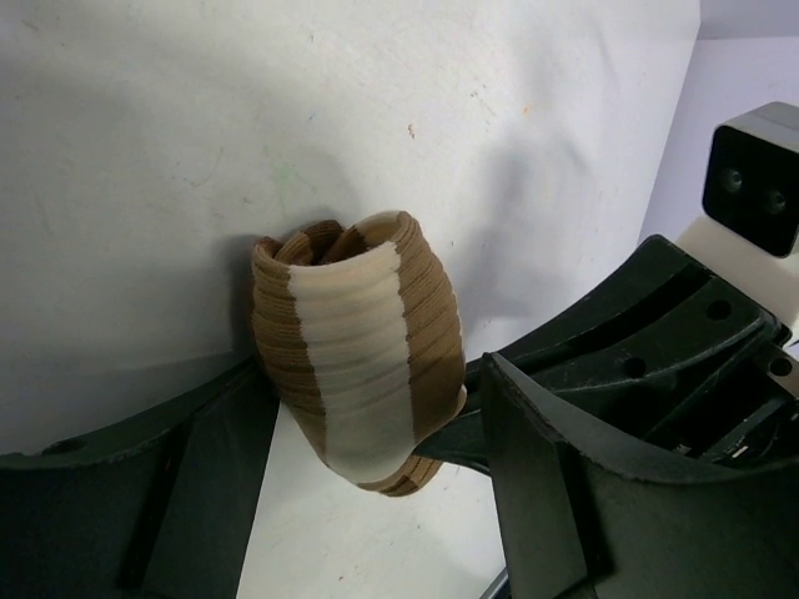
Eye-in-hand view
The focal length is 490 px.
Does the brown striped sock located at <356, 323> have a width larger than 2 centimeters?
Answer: Yep.
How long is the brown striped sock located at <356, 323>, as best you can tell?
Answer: Approximately 10 centimeters.
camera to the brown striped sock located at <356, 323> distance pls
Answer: Approximately 12 centimeters.
